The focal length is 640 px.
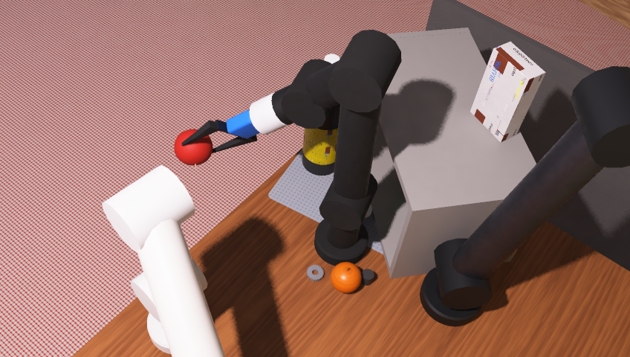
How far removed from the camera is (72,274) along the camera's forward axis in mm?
2277

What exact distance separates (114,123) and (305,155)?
155.1 centimetres

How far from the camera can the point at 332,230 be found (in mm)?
1259

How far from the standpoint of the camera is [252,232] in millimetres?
1346

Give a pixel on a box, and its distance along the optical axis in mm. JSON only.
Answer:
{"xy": [507, 91], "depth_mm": 1142}

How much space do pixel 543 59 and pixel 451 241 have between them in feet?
2.130

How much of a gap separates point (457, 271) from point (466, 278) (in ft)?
0.072

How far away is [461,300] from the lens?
1.174 meters

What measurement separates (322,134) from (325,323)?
387mm

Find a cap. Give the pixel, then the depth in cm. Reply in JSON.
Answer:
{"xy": [367, 277], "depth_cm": 127.0}

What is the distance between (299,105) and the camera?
1097 mm

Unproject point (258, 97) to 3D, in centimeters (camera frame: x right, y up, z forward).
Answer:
(-25.5, 36.2, 286.2)

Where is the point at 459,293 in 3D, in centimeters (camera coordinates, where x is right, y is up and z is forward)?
(26.1, -20.7, 115.2)

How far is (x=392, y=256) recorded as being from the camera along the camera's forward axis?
4.310 feet

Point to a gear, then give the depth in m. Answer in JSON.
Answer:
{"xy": [315, 269], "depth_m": 1.292}

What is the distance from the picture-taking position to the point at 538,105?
1.683 meters

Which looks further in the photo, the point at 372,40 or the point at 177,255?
the point at 372,40

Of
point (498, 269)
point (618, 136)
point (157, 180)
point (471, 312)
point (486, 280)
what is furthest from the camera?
point (498, 269)

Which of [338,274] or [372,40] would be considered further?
[338,274]

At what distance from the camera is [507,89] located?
1.140m
